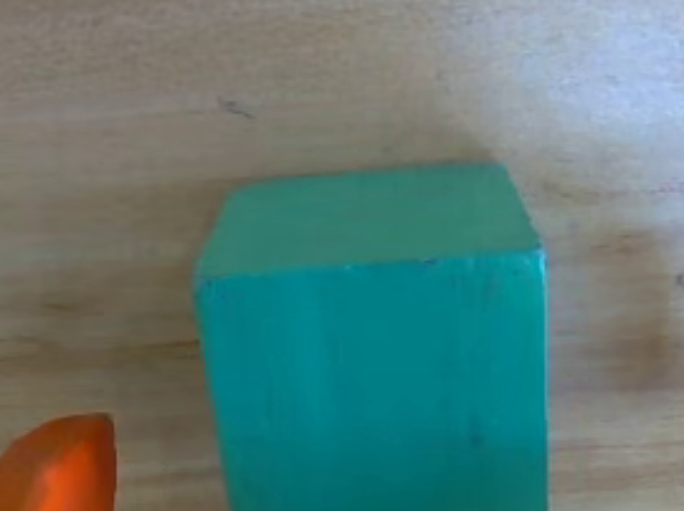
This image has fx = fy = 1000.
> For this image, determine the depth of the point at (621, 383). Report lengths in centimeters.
I'd estimate 16 centimeters.
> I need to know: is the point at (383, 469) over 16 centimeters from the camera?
No
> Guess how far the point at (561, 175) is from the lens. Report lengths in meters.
It's about 0.15 meters away.
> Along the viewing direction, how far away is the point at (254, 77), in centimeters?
Roughly 15 centimeters.
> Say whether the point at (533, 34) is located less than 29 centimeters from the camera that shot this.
Yes
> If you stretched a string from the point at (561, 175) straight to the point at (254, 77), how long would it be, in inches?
I'd say 2 inches.
